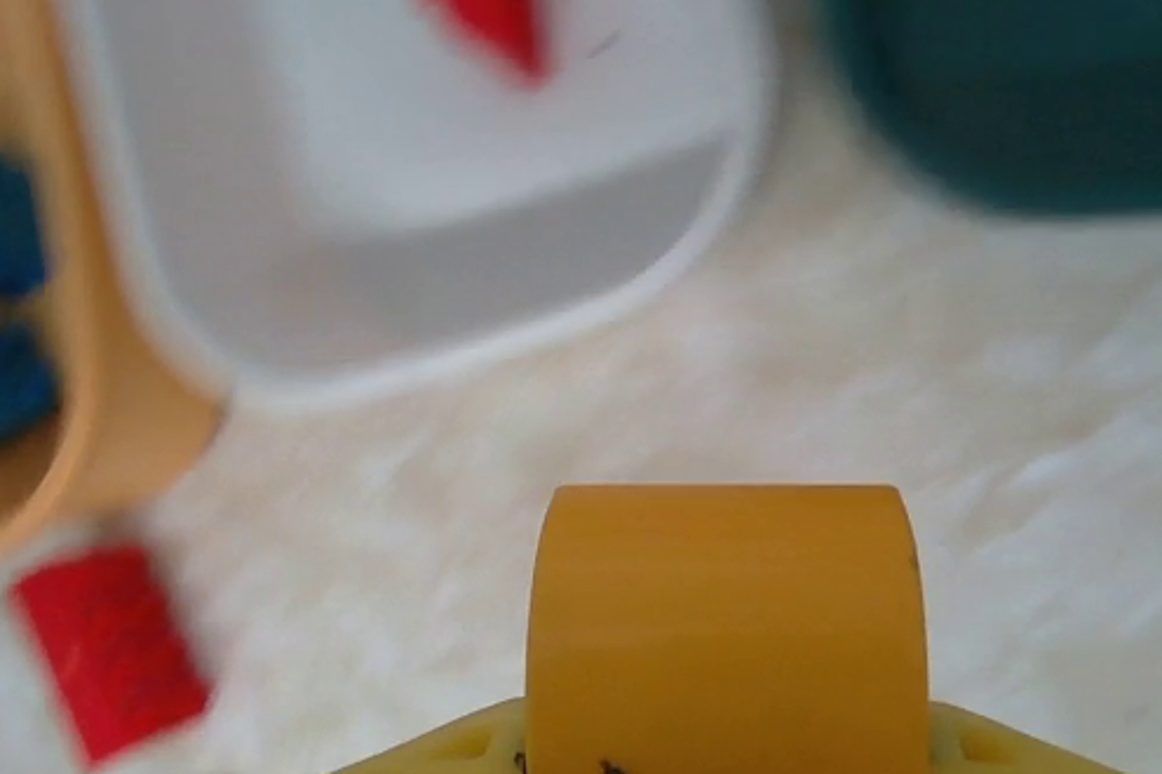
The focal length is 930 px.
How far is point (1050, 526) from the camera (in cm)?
24.7
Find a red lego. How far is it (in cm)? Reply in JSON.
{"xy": [97, 613], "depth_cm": 27.5}
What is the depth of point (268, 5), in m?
0.286
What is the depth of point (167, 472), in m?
0.281
